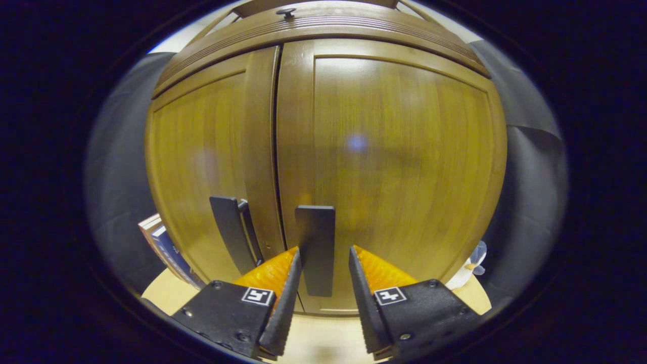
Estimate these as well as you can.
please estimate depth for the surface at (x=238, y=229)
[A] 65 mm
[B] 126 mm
B
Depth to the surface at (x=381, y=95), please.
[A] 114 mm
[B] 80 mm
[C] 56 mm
A
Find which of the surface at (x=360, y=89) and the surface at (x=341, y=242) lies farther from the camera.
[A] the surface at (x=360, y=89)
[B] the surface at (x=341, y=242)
B
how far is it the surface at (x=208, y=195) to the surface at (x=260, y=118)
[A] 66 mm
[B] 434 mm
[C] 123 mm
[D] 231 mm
C
